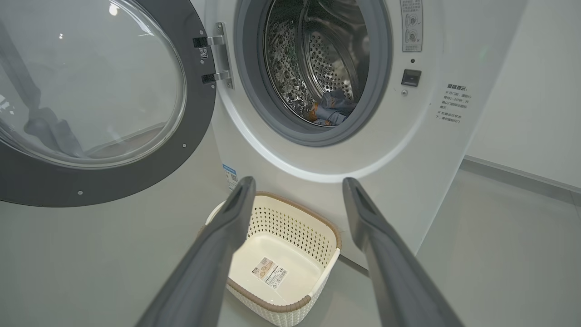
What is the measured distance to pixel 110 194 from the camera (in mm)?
445

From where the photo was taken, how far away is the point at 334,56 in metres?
0.741

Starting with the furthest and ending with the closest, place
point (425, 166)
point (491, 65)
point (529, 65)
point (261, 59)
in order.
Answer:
point (529, 65)
point (261, 59)
point (425, 166)
point (491, 65)

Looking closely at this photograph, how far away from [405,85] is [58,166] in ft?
1.859

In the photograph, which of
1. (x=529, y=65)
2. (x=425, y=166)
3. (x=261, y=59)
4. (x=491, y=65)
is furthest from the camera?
(x=529, y=65)

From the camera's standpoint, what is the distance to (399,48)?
11.80 inches

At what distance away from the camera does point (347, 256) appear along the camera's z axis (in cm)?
57.3

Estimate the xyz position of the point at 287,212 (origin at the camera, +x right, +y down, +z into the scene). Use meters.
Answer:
(-0.006, 0.079, 0.600)

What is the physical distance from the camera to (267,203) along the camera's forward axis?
24.53 inches

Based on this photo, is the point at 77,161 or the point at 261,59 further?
the point at 261,59

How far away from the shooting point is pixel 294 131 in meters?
0.484

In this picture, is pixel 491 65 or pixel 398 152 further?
pixel 398 152

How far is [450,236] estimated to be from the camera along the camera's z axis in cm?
67.1

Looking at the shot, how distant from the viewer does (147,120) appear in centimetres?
42.9

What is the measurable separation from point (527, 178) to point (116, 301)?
150.9cm

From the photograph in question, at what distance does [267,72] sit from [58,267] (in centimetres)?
78.2

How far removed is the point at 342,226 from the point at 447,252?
0.354 m

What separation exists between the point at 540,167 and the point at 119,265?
1.450 metres

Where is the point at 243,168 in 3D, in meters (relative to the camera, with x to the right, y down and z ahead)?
(-0.133, -0.042, 0.651)

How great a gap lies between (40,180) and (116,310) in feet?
1.136

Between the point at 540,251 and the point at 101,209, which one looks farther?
the point at 101,209

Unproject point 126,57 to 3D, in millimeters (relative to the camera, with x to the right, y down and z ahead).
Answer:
(-278, -214, 373)

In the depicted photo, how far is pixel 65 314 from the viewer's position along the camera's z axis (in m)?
0.507
